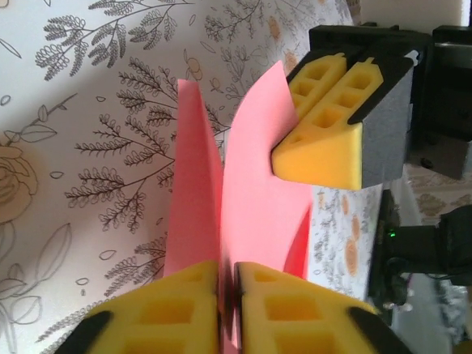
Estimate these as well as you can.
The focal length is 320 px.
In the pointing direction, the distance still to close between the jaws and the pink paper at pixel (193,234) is 4.4 centimetres.
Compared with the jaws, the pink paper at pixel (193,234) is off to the left.
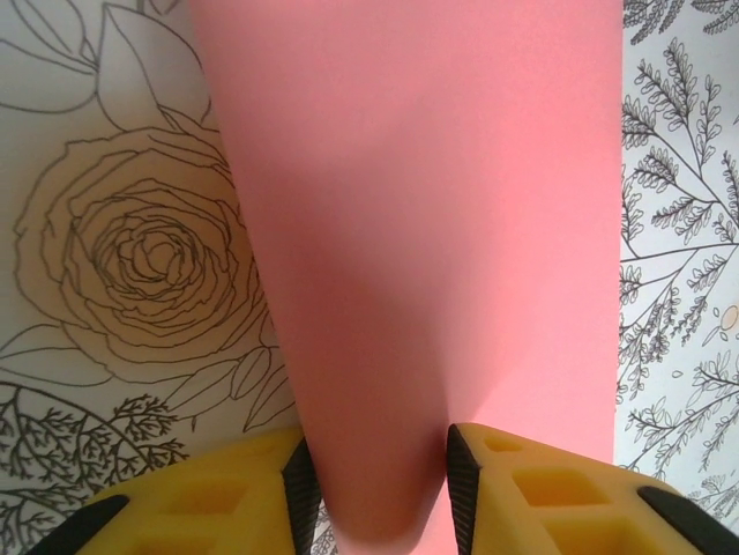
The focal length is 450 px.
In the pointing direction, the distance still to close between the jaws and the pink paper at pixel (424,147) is 1.6 centimetres.
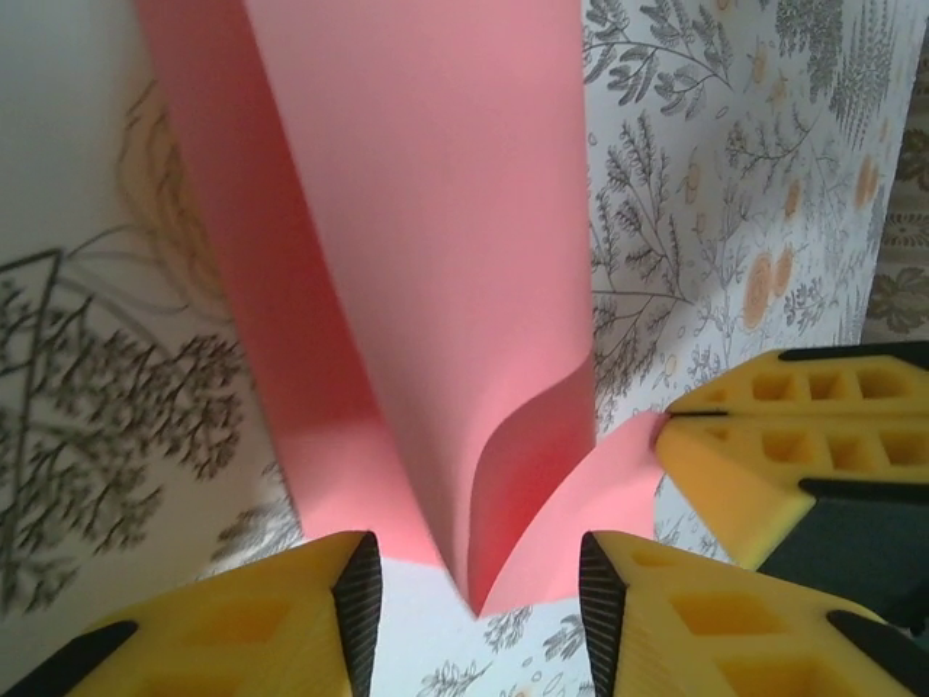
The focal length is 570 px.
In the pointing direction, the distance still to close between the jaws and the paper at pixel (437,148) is 4.7 centimetres.
